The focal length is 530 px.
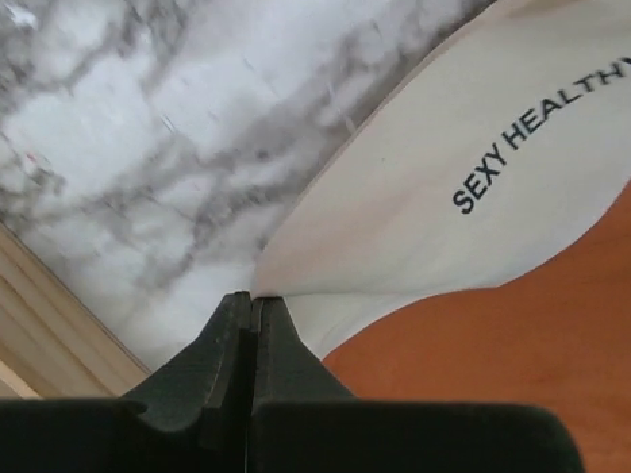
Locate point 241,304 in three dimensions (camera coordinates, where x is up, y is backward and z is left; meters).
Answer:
(-0.017, -0.130, 0.018)

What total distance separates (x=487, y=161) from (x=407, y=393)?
119mm

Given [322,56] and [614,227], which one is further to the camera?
[614,227]

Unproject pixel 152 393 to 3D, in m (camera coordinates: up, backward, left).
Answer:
(-0.023, -0.077, 0.024)

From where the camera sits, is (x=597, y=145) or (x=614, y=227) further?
(x=614, y=227)

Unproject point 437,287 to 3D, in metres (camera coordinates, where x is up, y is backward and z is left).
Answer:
(-0.015, -0.164, -0.037)

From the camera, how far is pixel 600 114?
160 mm

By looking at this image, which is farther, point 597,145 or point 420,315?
point 420,315

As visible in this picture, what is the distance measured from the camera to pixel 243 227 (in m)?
0.202

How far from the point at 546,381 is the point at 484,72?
0.141m

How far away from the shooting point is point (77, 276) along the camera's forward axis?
215 mm

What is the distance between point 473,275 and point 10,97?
0.169 meters

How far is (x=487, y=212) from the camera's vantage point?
0.159 meters

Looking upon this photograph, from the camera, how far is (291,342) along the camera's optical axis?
10.3 cm

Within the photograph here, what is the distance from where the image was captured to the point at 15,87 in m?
0.179

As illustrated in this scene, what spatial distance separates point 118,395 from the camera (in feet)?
0.703

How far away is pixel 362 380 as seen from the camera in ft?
0.754

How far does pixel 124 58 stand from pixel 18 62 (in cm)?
3.8

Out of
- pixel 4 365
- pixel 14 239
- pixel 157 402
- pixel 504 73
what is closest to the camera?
pixel 157 402

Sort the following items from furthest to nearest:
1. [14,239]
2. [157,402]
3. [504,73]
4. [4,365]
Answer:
1. [14,239]
2. [4,365]
3. [504,73]
4. [157,402]

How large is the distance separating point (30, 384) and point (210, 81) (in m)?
0.124

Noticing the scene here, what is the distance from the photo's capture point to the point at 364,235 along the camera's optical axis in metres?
0.154

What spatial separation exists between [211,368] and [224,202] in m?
0.115
